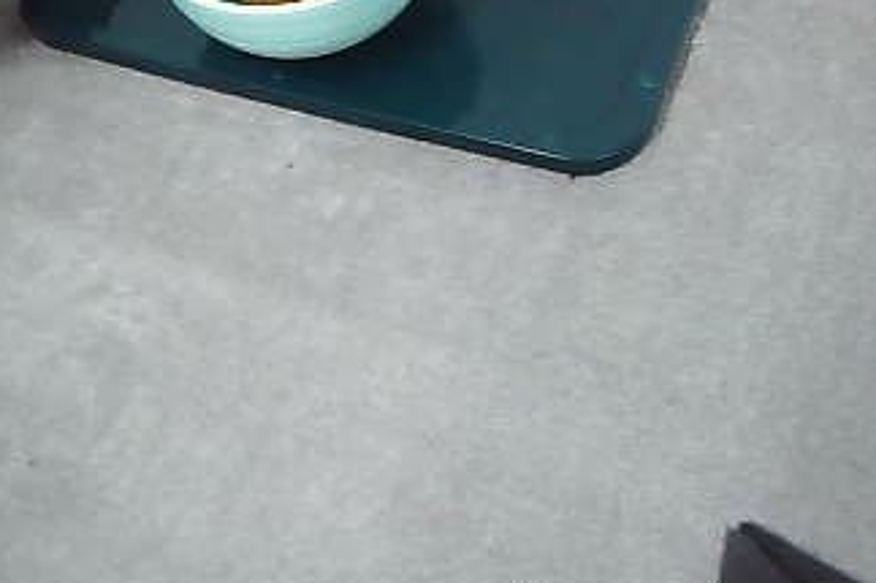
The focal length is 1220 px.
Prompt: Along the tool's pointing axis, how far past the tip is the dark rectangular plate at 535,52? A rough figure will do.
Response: 35 cm

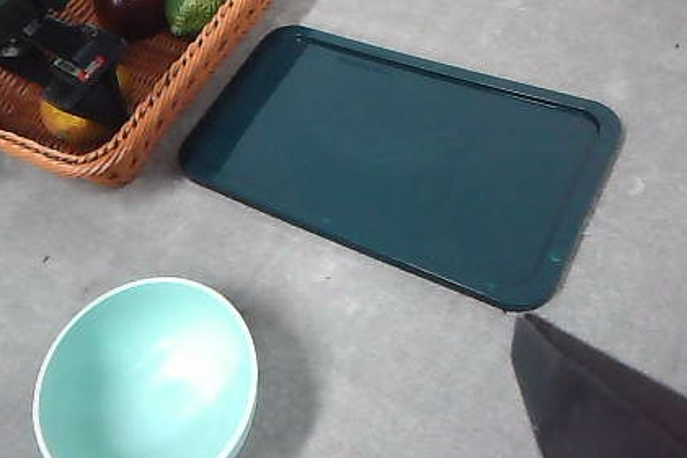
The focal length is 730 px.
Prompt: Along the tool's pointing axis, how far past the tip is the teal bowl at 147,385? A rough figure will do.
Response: 25 cm

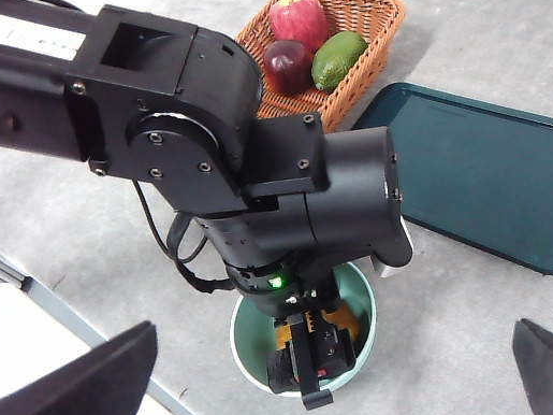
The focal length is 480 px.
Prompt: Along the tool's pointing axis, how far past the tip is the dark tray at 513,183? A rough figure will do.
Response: 34 cm

